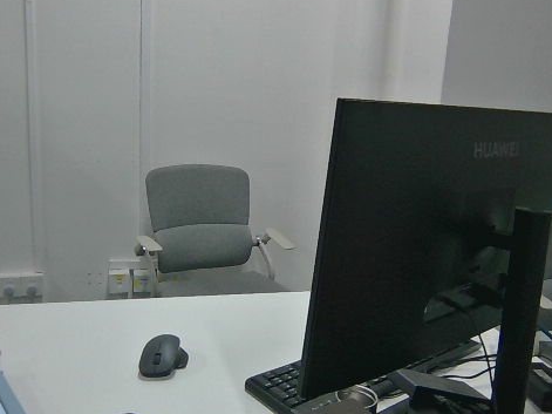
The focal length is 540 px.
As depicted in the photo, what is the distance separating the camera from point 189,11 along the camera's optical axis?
2.217 m

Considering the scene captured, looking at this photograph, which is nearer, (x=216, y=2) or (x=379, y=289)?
(x=379, y=289)

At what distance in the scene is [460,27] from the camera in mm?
1813

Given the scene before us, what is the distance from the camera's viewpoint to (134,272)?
2.375 m

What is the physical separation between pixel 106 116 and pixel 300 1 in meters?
0.952

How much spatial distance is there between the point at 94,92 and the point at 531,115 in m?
1.862

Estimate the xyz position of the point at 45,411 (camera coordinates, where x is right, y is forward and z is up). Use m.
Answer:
(-0.320, 0.749, -0.283)

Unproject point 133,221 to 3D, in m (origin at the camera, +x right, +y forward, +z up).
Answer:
(-0.619, 2.354, -0.061)

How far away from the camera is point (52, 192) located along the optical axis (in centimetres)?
223.8

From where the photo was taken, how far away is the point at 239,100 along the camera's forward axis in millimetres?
2355

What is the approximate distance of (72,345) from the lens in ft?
3.071

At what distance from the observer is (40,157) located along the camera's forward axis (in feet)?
7.198

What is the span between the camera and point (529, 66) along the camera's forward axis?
193.3cm

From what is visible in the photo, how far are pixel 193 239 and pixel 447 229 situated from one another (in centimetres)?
167.6

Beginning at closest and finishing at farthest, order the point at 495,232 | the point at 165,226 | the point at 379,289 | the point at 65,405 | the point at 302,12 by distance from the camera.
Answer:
the point at 379,289 < the point at 495,232 < the point at 65,405 < the point at 165,226 < the point at 302,12

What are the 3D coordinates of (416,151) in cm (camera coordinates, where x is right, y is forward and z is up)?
(14.7, 56.5, 5.8)

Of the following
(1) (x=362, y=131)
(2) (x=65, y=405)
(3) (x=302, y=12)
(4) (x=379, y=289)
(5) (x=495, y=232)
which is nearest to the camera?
(1) (x=362, y=131)

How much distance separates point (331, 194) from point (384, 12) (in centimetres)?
179.2

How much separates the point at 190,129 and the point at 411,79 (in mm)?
936

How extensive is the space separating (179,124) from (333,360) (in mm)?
1867

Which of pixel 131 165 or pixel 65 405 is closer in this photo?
pixel 65 405

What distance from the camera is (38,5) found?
6.805 feet

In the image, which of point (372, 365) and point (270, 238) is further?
point (270, 238)
